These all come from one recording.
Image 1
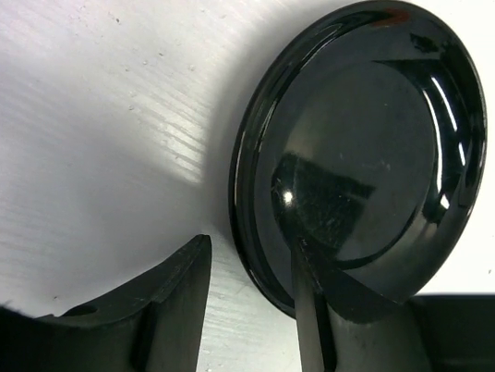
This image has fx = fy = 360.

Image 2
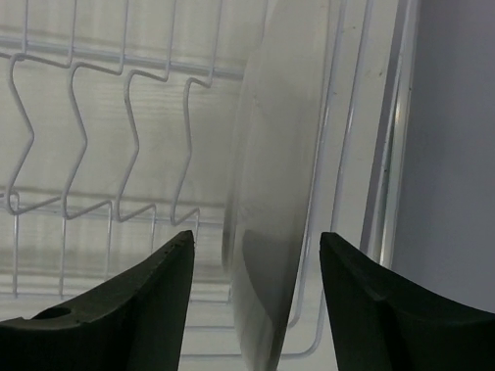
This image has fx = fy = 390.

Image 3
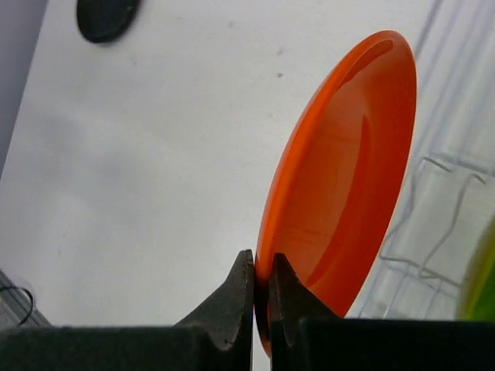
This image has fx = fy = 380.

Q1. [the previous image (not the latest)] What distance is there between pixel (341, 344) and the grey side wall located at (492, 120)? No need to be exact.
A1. ~0.23 m

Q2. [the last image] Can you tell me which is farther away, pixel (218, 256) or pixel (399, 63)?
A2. Pixel (218, 256)

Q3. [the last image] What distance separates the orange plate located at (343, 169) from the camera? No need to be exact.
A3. ~0.19 m

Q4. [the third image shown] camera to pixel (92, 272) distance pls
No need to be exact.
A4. ~0.59 m

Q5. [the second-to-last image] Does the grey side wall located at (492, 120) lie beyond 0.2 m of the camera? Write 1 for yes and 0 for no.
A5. 1

